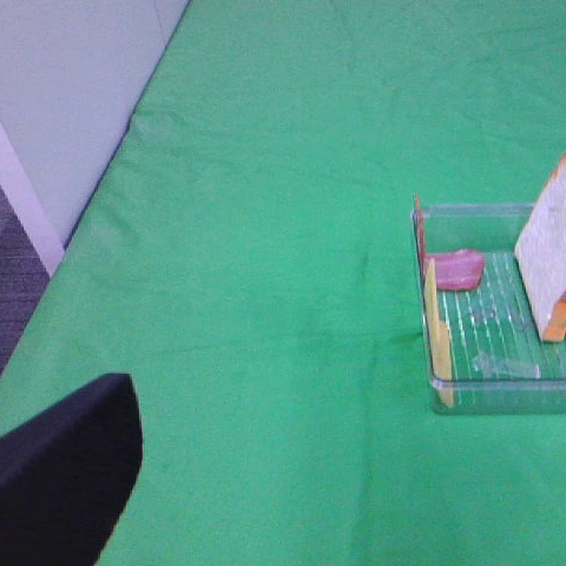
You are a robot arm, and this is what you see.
TCP to the bread at 565,242 along tool axis (cm) ... 33.0
